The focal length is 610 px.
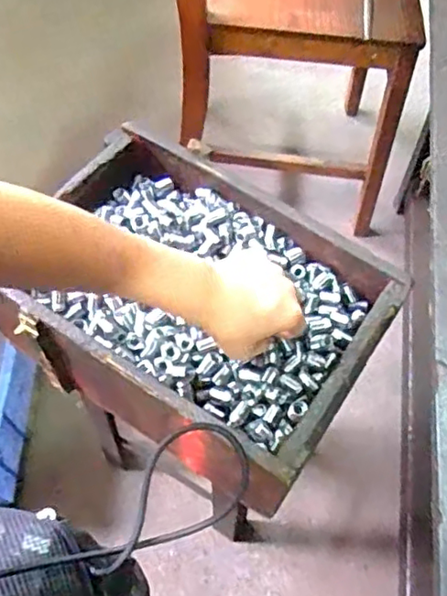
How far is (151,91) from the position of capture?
1743 mm

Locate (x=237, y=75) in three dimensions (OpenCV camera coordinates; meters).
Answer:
(0.035, -0.539, 1.479)

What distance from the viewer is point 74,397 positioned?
1045 mm

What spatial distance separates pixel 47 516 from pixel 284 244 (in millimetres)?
337

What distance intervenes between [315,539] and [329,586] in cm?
7.0

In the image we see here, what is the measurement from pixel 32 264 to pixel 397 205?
104.6 cm

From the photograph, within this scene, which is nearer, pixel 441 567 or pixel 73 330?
pixel 441 567

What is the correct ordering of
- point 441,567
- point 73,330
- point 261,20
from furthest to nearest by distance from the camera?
point 261,20
point 73,330
point 441,567

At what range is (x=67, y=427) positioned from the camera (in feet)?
3.439

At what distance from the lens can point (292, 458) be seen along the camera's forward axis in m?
0.480

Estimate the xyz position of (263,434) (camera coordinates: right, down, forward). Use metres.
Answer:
(0.035, 0.120, 0.530)

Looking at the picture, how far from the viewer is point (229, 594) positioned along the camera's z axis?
0.905 metres

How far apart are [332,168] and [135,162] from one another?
0.594 meters

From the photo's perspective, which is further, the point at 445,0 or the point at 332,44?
the point at 332,44

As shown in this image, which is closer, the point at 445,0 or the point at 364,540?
the point at 445,0

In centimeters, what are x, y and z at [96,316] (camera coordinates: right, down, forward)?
(-11.5, 1.7, 55.9)

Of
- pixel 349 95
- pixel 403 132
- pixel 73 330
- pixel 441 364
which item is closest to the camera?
pixel 441 364

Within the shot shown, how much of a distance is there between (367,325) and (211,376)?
149mm

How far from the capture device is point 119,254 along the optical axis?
400mm

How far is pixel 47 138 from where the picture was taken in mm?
1803

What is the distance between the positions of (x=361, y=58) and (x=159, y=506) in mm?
776

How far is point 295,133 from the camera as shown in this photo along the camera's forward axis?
1.510 m

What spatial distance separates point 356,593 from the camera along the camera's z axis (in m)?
0.888
